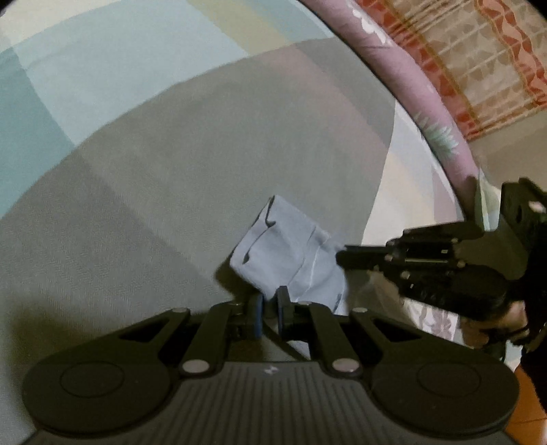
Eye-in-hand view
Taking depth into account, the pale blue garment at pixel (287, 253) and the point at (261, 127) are 12.4 cm apart.
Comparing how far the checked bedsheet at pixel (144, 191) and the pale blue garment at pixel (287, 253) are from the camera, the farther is the pale blue garment.
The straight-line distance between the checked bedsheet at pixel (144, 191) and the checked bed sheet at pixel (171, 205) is 2.1 cm.
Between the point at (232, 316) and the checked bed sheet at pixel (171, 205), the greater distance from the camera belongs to the checked bed sheet at pixel (171, 205).
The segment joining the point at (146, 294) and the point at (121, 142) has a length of 10.3 cm.
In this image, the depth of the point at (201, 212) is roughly 16.6 cm.
